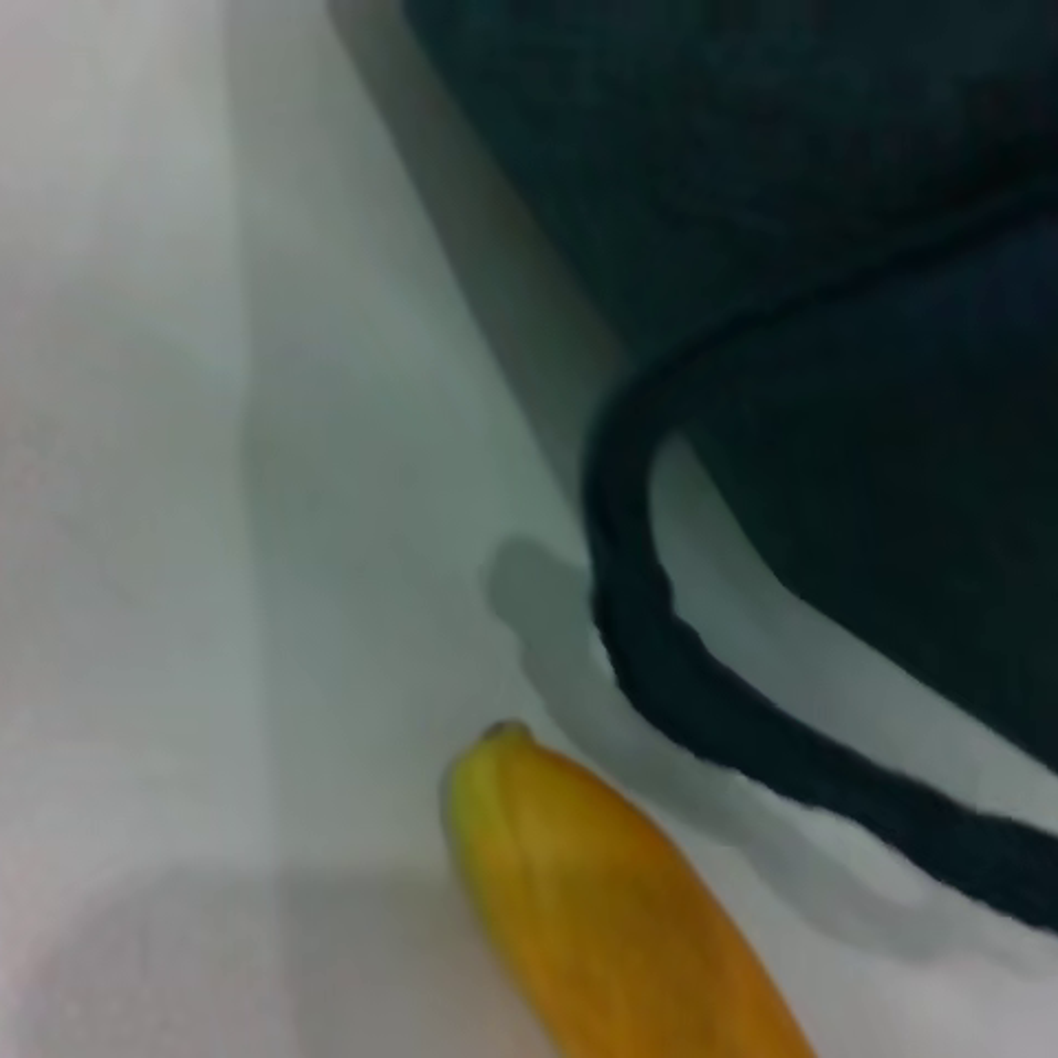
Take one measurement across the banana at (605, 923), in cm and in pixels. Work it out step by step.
Physical size ≈ 3.7 cm
Edges: (517, 982), (692, 866)
Size in pixels = √((692 − 517)² + (982 − 866)²) = 210 px
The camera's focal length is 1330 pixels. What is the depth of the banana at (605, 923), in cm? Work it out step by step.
Distance = focal length × physical size ÷ size in pixels = 1330 × 3.7 ÷ 210 = 23.4 cm
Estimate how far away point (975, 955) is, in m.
0.29
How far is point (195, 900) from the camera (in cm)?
21.7
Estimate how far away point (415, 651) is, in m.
0.25
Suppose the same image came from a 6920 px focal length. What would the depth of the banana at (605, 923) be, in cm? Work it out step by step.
Distance = focal length × physical size ÷ size in pixels = 6920 × 3.7 ÷ 210 = 121.9 cm
